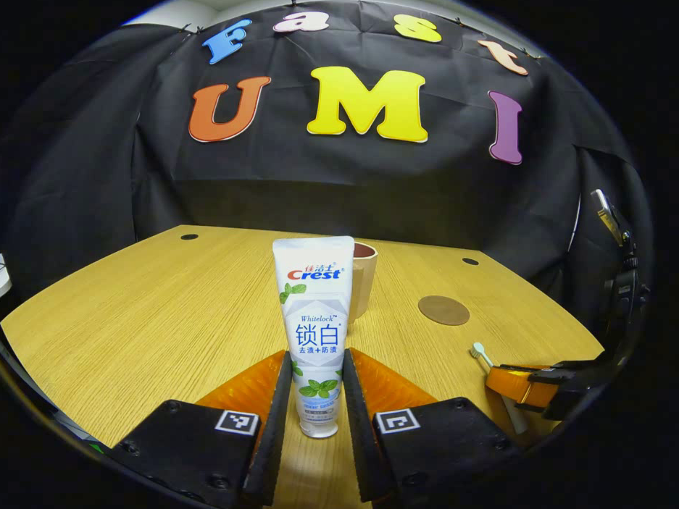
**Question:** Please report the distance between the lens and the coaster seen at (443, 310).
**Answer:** Roughly 31.3 cm from the viewpoint.

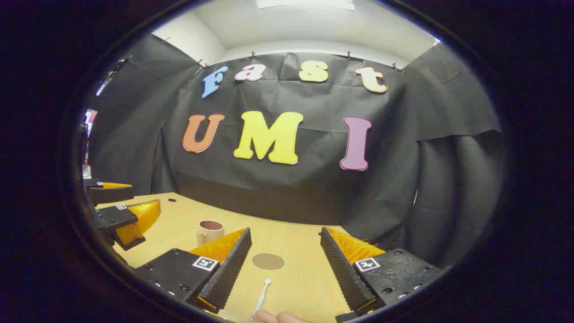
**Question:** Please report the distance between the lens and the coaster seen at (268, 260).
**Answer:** Roughly 33.7 cm from the viewpoint.

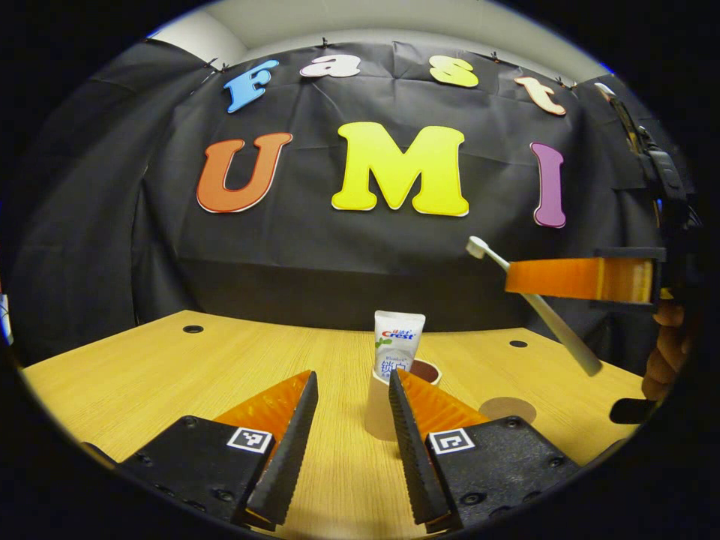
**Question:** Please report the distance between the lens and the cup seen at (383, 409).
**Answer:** Roughly 18.7 cm from the viewpoint.

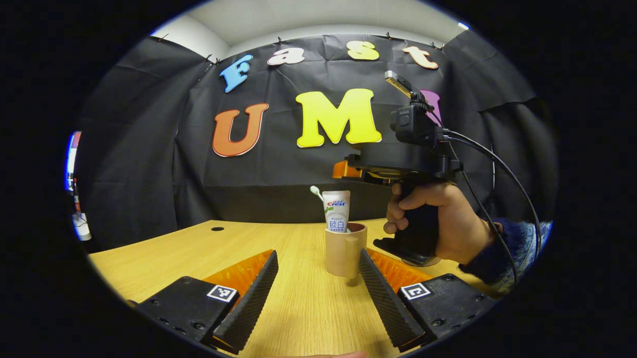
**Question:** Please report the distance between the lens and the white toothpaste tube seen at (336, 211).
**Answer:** Roughly 24.5 cm from the viewpoint.

